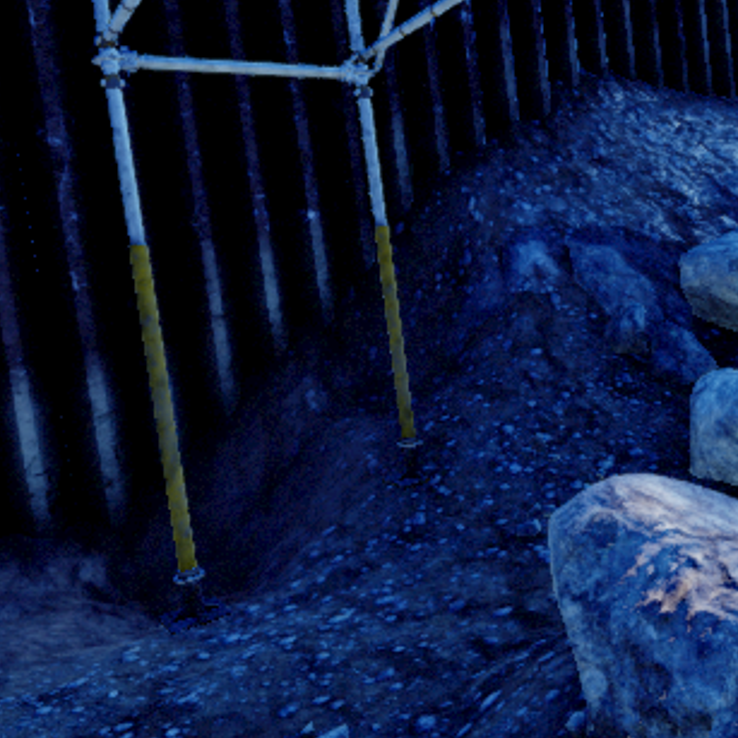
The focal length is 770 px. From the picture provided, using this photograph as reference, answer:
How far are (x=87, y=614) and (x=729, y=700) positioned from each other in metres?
4.58

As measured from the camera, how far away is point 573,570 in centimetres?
227

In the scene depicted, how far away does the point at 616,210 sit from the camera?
7280 mm

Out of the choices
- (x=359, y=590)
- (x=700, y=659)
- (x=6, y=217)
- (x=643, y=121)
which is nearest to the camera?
(x=700, y=659)

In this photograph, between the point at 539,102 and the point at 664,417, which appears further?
the point at 539,102

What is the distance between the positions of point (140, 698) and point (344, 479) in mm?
2306

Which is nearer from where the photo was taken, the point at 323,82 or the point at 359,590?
the point at 359,590

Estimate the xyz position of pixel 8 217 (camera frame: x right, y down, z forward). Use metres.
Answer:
(-2.62, -1.16, 6.24)

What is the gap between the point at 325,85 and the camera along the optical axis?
7.33 meters

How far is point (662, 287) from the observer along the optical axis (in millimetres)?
6475

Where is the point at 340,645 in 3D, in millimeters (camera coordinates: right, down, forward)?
(-98, 1269, 3732)

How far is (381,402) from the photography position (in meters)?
6.59

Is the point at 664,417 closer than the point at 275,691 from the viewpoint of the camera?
No

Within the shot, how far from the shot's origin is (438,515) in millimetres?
4832

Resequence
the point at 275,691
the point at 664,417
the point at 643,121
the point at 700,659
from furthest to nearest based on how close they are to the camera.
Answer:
the point at 643,121 > the point at 664,417 > the point at 275,691 > the point at 700,659

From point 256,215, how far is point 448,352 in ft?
6.86

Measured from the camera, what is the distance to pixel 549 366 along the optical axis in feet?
19.2

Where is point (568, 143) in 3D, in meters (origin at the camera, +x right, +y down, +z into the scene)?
(2.21, -2.49, 8.04)

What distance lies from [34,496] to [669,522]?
5.34 meters

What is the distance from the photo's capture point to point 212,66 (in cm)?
455

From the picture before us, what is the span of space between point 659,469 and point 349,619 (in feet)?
6.82

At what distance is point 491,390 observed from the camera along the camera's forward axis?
5.84m

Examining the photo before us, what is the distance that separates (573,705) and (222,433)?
4.99 meters
